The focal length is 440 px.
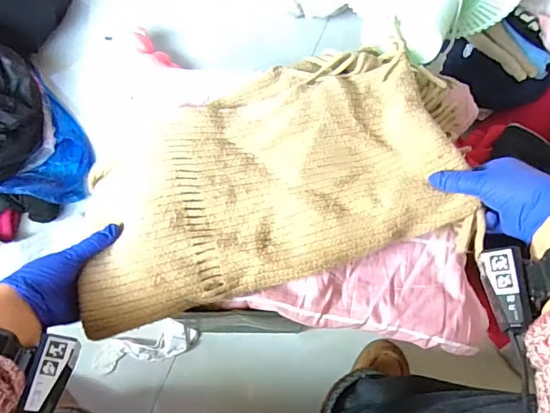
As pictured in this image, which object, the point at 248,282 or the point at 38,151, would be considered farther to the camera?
the point at 38,151

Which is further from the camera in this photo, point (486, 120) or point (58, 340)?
point (486, 120)

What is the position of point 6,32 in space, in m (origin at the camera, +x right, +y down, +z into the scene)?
(-0.595, -0.385, 0.964)

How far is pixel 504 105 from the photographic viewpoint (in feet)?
2.95

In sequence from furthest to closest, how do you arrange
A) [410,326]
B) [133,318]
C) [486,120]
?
[486,120], [410,326], [133,318]

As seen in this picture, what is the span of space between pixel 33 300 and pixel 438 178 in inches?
16.92

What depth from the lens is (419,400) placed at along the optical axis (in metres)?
0.54

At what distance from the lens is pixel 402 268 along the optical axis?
20.81 inches

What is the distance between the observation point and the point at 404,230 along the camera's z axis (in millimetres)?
475

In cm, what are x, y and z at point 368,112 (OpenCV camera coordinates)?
(11.5, -11.6, 54.2)

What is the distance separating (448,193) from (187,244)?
0.28 meters

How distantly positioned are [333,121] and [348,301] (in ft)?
0.70

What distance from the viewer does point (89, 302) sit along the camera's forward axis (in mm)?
448

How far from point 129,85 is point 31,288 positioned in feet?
1.99

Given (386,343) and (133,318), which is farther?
(386,343)

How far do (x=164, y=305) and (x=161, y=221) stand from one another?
91mm

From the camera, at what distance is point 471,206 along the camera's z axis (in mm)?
454

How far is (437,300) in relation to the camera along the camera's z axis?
20.14 inches

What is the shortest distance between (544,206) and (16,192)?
874 millimetres

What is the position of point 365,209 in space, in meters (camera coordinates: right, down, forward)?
(0.100, 0.003, 0.480)

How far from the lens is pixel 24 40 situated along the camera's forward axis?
0.98 meters

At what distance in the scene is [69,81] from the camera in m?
1.01

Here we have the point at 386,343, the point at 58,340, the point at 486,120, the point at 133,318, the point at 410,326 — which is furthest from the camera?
the point at 486,120
